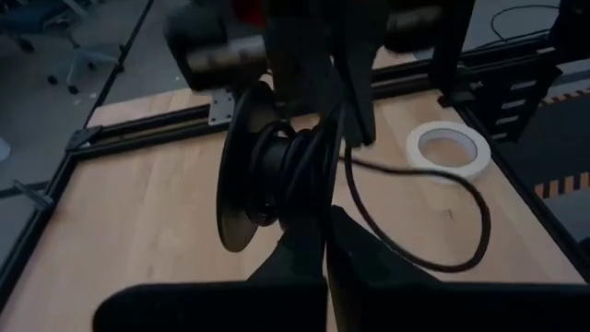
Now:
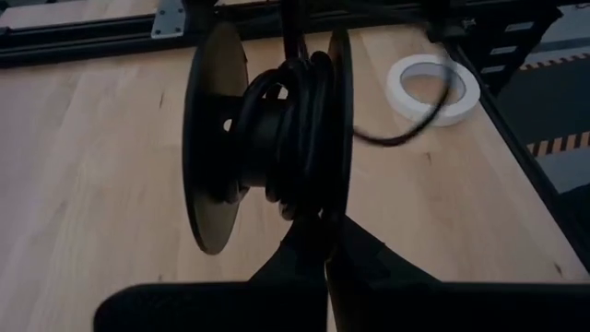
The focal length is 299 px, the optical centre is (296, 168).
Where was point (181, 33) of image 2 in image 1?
[231, 119]
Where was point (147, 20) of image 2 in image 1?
[203, 109]
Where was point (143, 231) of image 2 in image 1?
hidden
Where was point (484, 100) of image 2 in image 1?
[494, 155]
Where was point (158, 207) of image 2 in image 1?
[224, 267]
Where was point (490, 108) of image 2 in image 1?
[503, 164]
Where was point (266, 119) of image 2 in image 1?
moved
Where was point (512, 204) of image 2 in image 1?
[531, 252]
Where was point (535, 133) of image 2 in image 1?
[572, 165]
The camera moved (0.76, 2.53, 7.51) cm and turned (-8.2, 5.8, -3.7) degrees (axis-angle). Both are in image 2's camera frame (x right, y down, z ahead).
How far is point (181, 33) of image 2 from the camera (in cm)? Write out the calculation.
Match in image 1: (231, 119)
Lens distortion: small
Corrected for the turn = (231, 119) rotated by (8.2, -5.8, 3.7) degrees = (200, 66)
Shift in y = 66 - 33 = 33 px
Pixels from centre = 66 - 168 = -102 px
Depth = (focal length × move down - pixels from centre × move ahead) / shift = (299 × 2.53 - (-102) × 7.51) / 33 = (756.47 - (-766.02)) / 33 = 1522.49 / 33 = 46.1 cm
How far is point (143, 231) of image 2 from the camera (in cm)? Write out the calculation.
Match in image 1: hidden, so can't triangulate
Depth ≈ 31.1 cm
